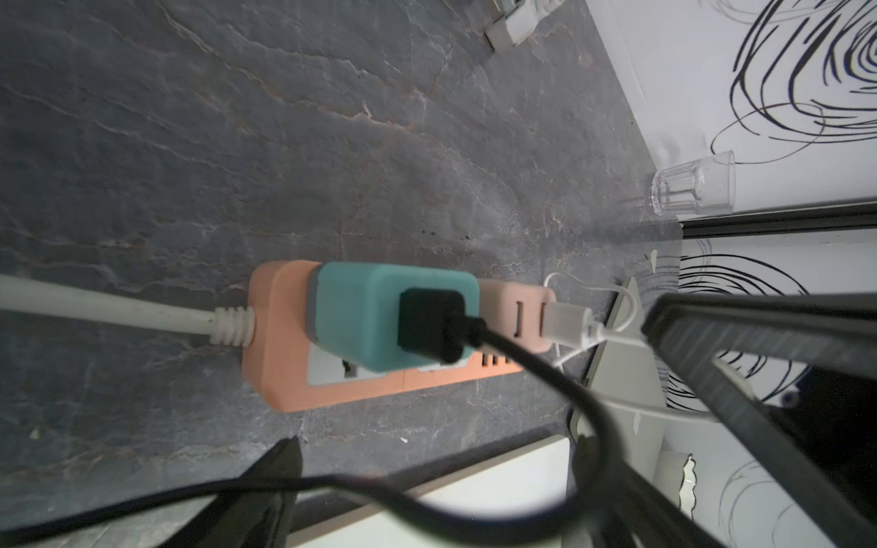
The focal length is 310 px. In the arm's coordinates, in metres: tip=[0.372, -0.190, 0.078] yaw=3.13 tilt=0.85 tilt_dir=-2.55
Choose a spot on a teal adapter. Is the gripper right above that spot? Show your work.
Teal adapter: pixel (357, 332)
Where the gripper would land: (335, 387)
Error right in the image: about -0.026 m (measured parallel to the ground, though from here the point appears right of the landing spot)
Error up in the image: about 0.038 m
Image right, in the arm's axes = (cos(yaw), sin(yaw)) = (cos(3.13), sin(3.13)) = (-1.000, 0.012)
Image up, in the arm's axes = (-sin(yaw), cos(yaw)) = (-0.012, -1.000)
Move = error right * image right + error up * image up = -0.026 * (-1.000, 0.012) + 0.038 * (-0.012, -1.000) = (0.026, -0.038) m
Target = tip + move = (0.372, -0.190) + (0.026, -0.038) = (0.398, -0.228) m
Length of the move = sqrt(0.026^2 + (-0.038)^2) = 0.046 m
Lined up (within 0.02 m)? 0.046 >= 0.02, so no
